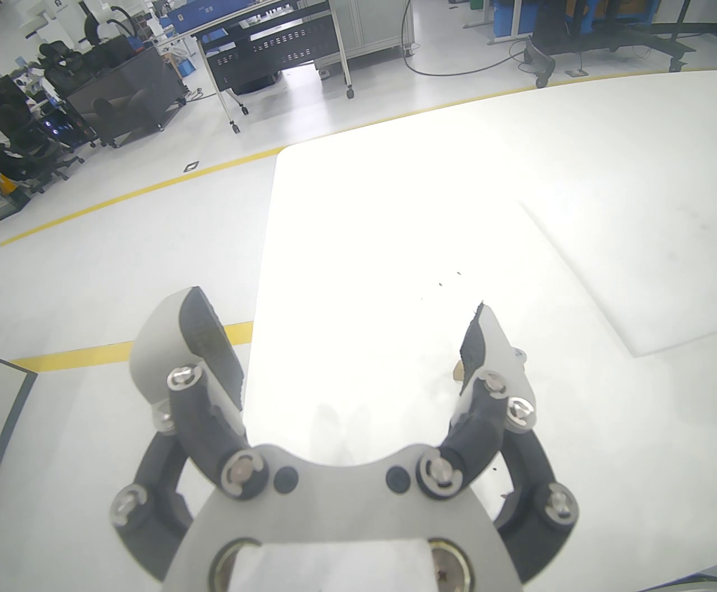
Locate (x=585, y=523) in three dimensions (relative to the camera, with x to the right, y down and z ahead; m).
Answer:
(0.158, 0.152, 0.158)

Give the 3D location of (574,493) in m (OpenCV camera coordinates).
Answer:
(0.156, 0.136, 0.169)

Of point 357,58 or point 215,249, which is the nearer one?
point 215,249

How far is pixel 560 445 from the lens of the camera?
0.185 meters

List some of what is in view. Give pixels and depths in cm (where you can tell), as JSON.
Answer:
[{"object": "flat sheet", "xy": [616, 281], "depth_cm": 23.3}, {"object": "lock", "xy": [457, 369]}]

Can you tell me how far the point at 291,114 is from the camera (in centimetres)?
233.0

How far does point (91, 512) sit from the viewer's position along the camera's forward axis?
92.9 centimetres

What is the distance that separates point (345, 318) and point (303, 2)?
2.790 metres

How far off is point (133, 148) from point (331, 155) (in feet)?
12.506

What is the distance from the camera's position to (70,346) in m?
1.423

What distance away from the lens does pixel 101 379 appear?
1.261 meters

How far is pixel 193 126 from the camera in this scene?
2.784 metres

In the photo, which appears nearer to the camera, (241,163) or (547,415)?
(547,415)

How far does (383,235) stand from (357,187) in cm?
10.6

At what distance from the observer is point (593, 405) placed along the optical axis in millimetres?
192

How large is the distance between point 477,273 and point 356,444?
199mm

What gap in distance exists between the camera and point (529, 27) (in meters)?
2.036

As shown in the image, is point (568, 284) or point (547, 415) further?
point (568, 284)
